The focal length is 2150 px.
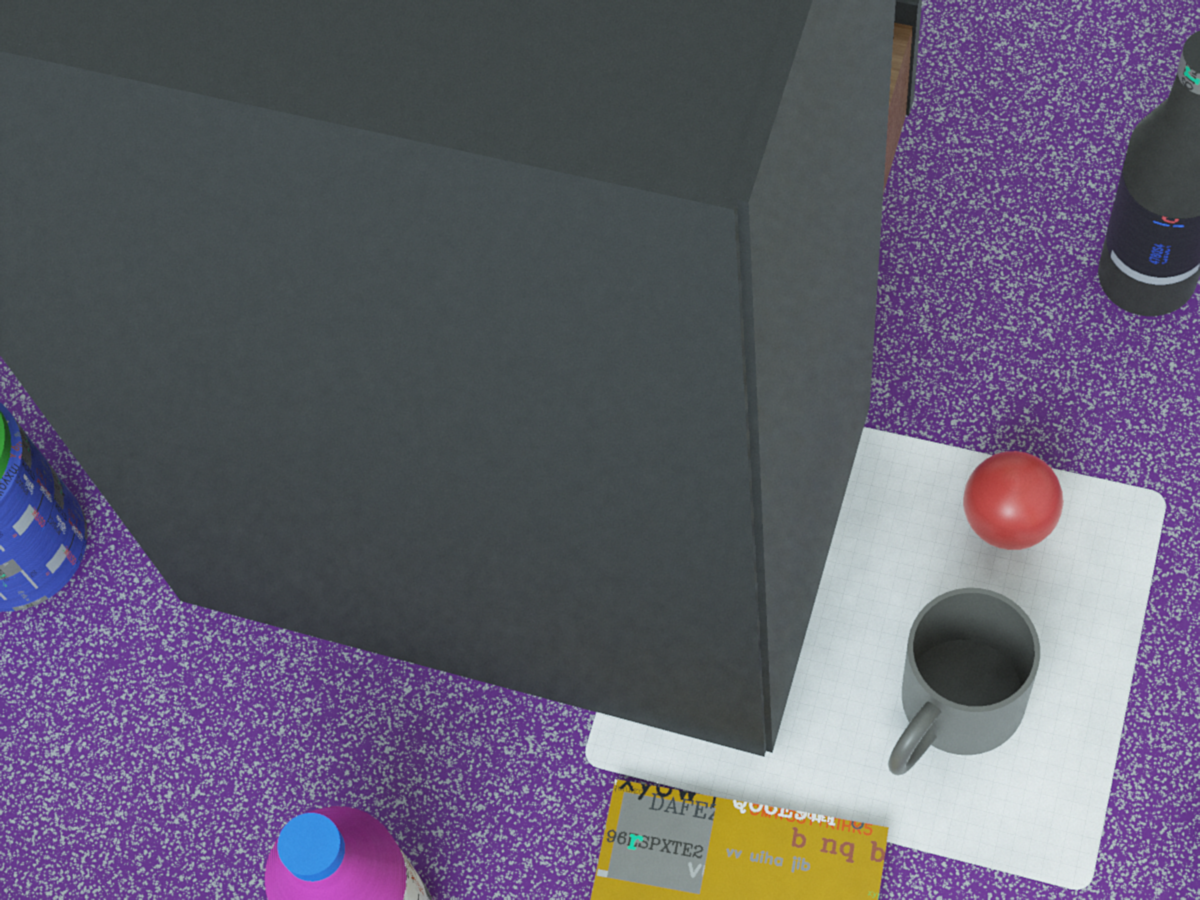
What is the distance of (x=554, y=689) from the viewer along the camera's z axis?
1.216m

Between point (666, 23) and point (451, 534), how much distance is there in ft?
1.252

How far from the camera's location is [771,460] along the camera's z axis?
0.890m

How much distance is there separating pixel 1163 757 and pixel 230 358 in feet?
1.919

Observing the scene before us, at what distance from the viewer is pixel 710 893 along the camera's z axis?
117.2 centimetres

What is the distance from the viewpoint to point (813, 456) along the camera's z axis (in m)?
1.050

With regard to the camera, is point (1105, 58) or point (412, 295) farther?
point (1105, 58)

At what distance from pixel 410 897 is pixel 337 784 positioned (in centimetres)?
14.6

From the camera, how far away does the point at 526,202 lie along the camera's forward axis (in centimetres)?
71.3

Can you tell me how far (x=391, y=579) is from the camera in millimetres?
1123

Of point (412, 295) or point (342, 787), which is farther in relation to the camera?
point (342, 787)

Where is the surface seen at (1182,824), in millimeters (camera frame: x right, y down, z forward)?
(318, 205, 1177)

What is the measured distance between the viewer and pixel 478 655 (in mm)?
1201

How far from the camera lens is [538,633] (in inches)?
44.54

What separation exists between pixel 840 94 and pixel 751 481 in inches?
6.27

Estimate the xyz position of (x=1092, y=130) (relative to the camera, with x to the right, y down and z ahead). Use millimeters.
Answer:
(313, -203, 1367)

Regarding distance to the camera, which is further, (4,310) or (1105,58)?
(1105,58)
